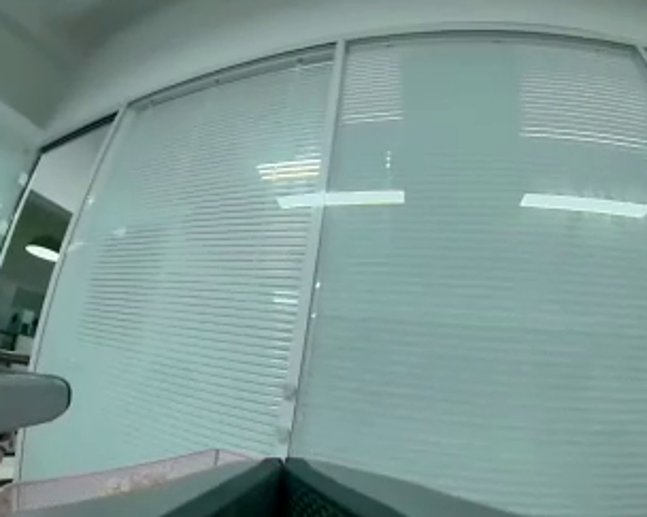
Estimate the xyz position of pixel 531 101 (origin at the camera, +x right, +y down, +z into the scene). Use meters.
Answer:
(0.578, -0.450, 0.802)

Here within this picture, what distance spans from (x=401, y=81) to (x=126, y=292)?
3.573ft

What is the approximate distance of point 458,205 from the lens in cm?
73.9

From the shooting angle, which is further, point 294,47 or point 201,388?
point 294,47

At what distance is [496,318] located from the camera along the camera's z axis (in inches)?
24.22

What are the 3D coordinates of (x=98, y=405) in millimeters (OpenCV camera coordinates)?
(-689, 438, 780)

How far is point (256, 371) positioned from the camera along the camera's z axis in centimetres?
71.1

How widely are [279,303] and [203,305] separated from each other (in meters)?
0.228

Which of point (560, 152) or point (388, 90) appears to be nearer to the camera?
point (560, 152)

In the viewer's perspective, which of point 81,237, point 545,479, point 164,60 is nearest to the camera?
point 545,479

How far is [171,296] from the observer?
86.5cm

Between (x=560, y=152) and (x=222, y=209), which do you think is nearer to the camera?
(x=560, y=152)

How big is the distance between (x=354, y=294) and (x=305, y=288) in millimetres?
120

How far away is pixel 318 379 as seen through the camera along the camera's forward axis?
66.3cm

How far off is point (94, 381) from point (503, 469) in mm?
1121

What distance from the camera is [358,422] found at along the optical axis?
0.604 m

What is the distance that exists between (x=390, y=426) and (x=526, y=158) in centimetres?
70.8

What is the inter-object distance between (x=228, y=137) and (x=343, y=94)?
0.410 meters

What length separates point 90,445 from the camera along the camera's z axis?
28.79 inches

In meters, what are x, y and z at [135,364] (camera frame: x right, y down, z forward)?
(-0.547, 0.300, 0.804)

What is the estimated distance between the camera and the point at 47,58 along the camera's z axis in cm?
171.2

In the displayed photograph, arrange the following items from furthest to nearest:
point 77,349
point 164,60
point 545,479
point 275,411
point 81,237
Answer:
point 164,60 → point 81,237 → point 77,349 → point 275,411 → point 545,479

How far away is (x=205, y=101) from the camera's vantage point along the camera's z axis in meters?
1.213
